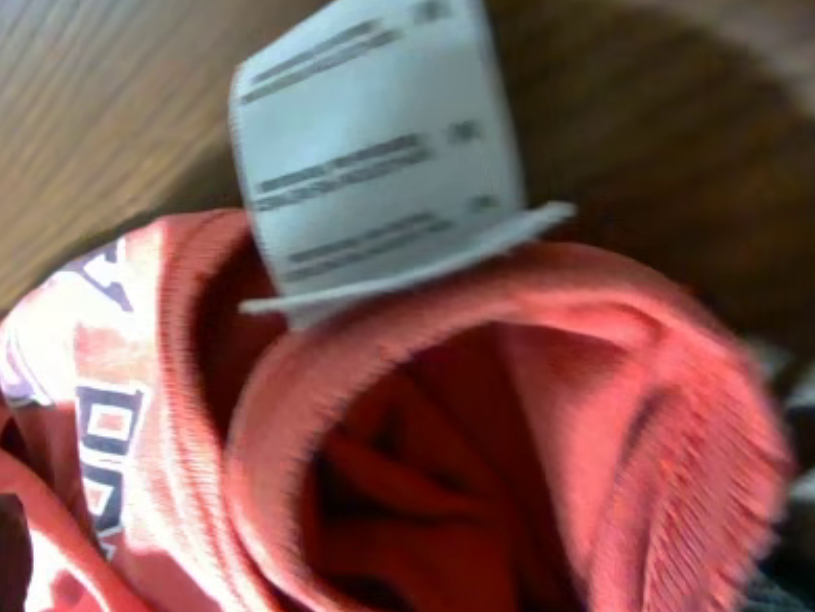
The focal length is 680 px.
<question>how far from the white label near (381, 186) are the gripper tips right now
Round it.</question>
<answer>2 inches</answer>
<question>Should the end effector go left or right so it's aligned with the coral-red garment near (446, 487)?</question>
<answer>Right</answer>
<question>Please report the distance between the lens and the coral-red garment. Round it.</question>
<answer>4 inches</answer>
